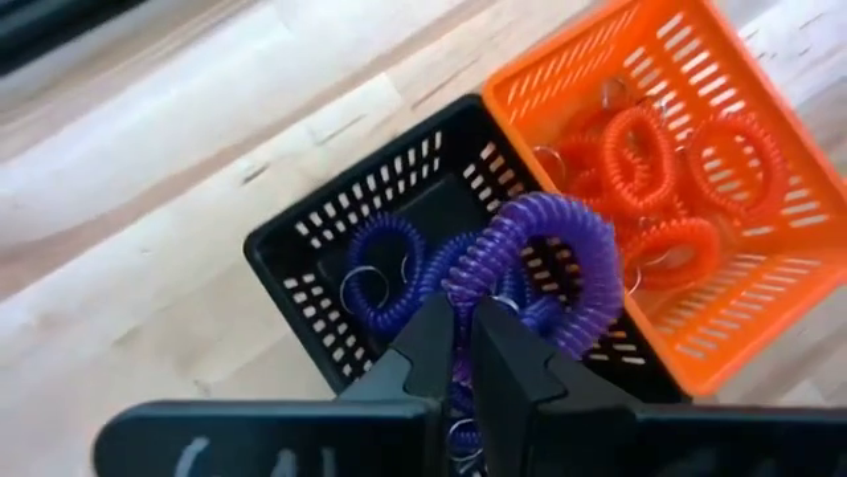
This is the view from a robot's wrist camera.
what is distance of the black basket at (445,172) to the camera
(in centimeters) Around 21.9 cm.
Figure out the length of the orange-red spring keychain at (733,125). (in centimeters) Around 5.4 cm.
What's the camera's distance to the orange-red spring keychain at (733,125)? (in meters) Around 0.198 m.
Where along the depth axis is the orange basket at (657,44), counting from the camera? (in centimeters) Around 21.2 cm.
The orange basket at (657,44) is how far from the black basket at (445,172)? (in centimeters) Around 12.4 cm.
